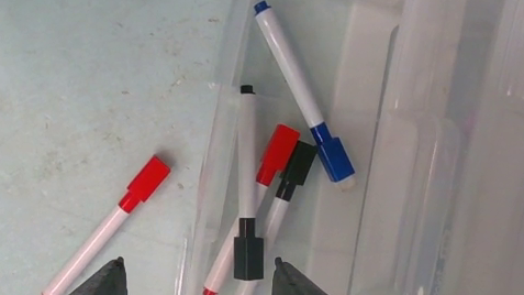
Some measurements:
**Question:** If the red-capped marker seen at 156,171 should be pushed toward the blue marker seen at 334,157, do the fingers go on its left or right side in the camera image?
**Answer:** left

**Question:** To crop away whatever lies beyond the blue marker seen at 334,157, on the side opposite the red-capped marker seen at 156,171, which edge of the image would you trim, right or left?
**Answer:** right

